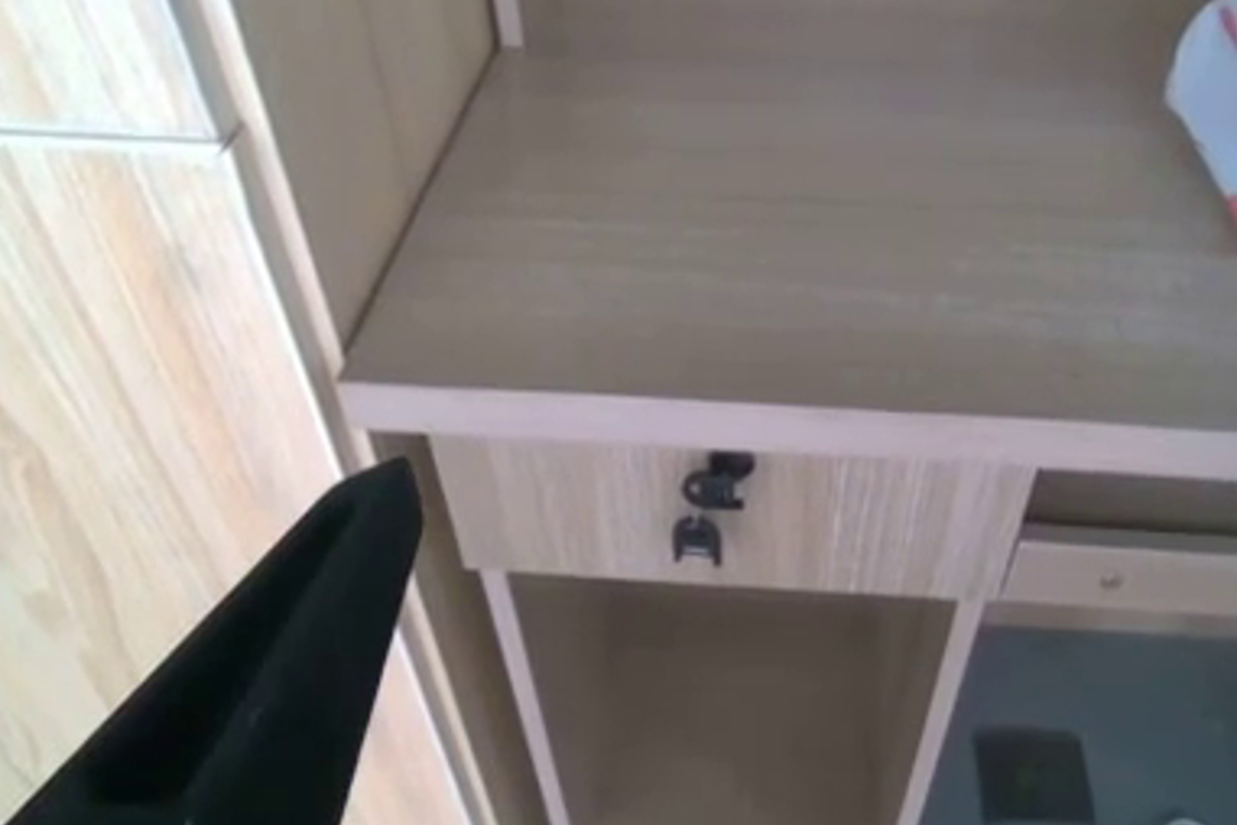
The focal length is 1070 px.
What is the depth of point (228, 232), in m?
0.41
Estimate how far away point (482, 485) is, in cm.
52.4
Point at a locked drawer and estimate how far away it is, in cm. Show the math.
Pixel: (589, 511)
Edges: (449, 503), (1013, 533)
Size in the image = sqrt((1013 - 449)^2 + (533 - 503)^2) = 565 px
Physical size: about 28.1 cm
Distance = focal length * physical size / size in the image = 1070 * 28.1 / 565 = 53.2 cm
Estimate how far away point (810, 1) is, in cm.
69.5
